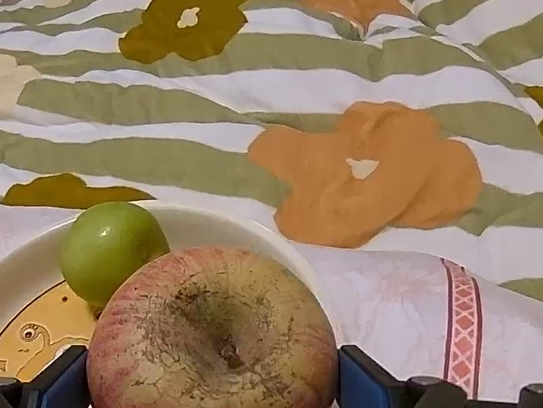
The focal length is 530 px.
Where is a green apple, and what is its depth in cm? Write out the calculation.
Location: (113, 238)
Endpoints: (67, 281), (149, 212)
Apparent size = sqrt((149 - 67)^2 + (281 - 212)^2) = 107 px
Real size: about 5.3 cm
Distance = focal length * real size / apparent size = 530 * 5.3 / 107 = 26.3 cm
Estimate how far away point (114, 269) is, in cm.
24.4
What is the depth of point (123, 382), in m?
0.113
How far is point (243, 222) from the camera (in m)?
0.261
